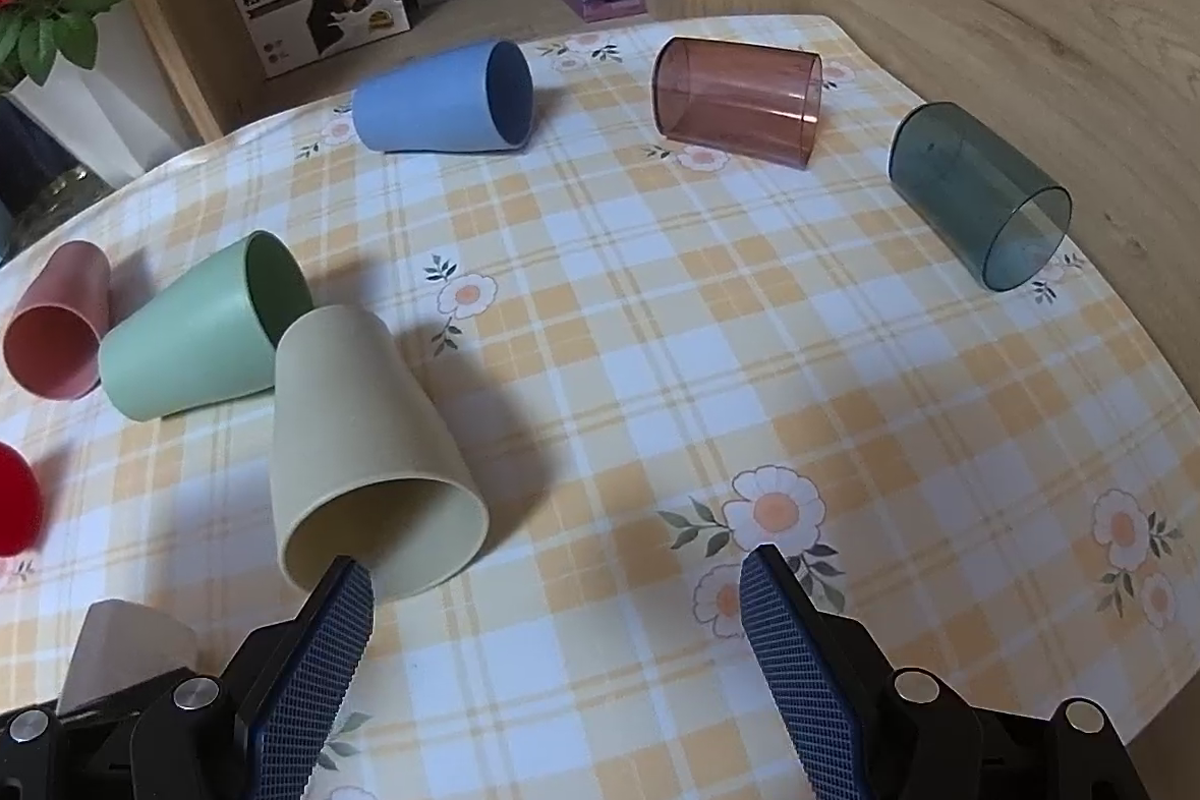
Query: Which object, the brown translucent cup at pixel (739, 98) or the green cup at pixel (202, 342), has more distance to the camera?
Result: The brown translucent cup is the more distant one.
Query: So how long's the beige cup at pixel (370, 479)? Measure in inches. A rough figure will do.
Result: My estimate is 4 inches.
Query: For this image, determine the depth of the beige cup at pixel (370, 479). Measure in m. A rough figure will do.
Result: Its depth is about 0.17 metres.
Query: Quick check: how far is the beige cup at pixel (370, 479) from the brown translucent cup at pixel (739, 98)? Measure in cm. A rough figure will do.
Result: Around 29 centimetres, point to point.
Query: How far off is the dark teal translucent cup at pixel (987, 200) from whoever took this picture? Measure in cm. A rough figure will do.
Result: That's 24 centimetres.
